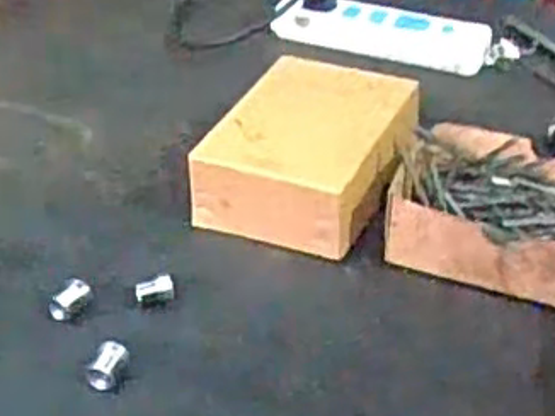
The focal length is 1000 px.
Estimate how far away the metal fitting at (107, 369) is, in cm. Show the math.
Edge pixels: (108, 340), (108, 392)
Actual span ≈ 3.1 cm
Apparent span = 392 - 340 = 52 px
Distance = focal length · actual span / apparent span = 1000 · 3.1 / 52 = 59.6 cm
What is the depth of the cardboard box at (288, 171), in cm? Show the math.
Edge pixels: (188, 153), (381, 199)
Actual span ≈ 14.6 cm
Apparent span = √((381 - 188)² + (199 - 153)²) = 198 px
Distance = focal length · actual span / apparent span = 1000 · 14.6 / 198 = 73.7 cm
